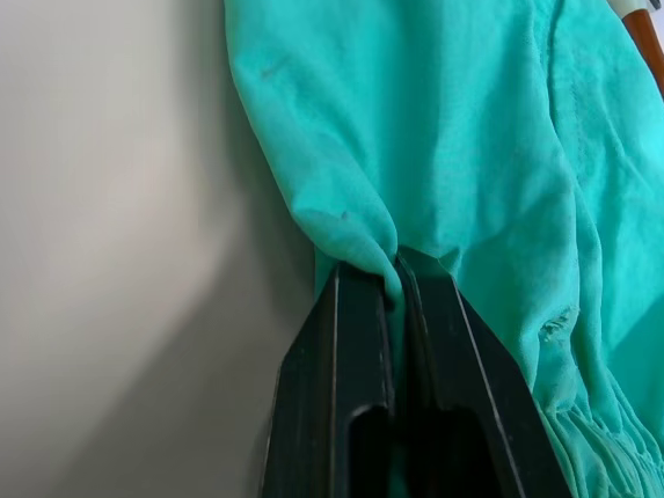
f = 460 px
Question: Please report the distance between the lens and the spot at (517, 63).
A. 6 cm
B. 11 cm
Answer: B.

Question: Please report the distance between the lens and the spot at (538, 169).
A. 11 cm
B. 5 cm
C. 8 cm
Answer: A.

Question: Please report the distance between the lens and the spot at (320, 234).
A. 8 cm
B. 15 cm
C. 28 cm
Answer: A.

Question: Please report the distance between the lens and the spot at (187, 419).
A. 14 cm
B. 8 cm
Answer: B.

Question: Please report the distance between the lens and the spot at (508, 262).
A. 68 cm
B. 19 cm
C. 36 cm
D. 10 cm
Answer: D.

